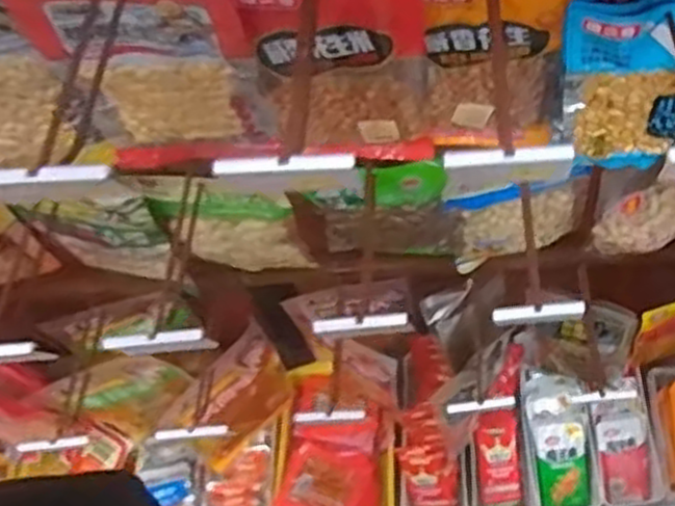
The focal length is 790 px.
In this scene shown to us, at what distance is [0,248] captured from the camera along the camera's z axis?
101.4 centimetres

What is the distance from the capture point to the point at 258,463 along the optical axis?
1.26m

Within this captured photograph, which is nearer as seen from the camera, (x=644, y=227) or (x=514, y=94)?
(x=514, y=94)

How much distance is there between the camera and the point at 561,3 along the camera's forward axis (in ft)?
1.98

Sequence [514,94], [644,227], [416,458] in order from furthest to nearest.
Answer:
1. [416,458]
2. [644,227]
3. [514,94]

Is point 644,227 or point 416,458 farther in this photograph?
point 416,458

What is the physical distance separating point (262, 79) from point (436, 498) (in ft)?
2.48

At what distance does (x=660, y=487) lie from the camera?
1142mm

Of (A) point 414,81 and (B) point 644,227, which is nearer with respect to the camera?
(A) point 414,81

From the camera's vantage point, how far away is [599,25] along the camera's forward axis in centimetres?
57.9

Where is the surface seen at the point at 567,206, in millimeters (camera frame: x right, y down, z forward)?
(271, -53, 909)

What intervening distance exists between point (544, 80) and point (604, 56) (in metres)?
0.10

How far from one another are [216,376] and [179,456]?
229 mm

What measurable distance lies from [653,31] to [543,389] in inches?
29.55

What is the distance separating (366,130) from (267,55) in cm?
12.0

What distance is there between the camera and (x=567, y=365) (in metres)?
1.18

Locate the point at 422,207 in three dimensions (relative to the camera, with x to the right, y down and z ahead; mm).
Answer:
(100, -52, 910)

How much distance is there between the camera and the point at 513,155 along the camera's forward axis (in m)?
0.48

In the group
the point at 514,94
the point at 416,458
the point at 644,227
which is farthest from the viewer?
the point at 416,458

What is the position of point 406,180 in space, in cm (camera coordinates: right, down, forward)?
(7.5, -7.8, 84.9)

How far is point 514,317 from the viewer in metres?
0.70

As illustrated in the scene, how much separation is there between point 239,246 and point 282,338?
1.388 feet

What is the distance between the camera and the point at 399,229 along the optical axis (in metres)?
0.95
